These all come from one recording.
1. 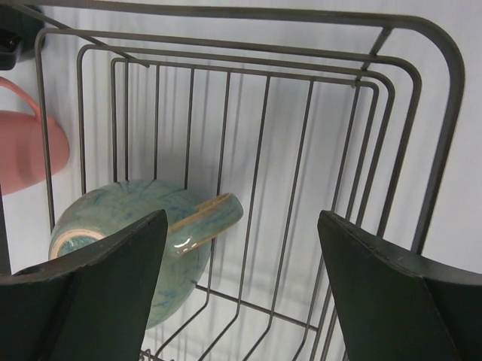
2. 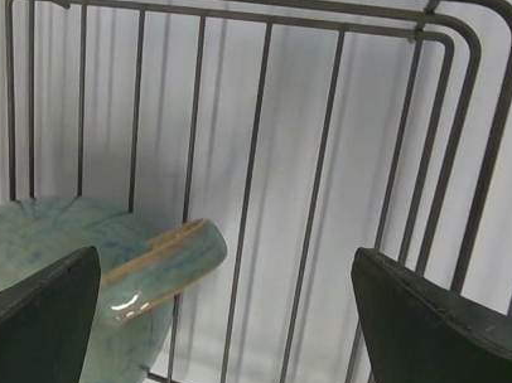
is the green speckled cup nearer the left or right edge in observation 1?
left
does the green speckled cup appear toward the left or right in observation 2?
left
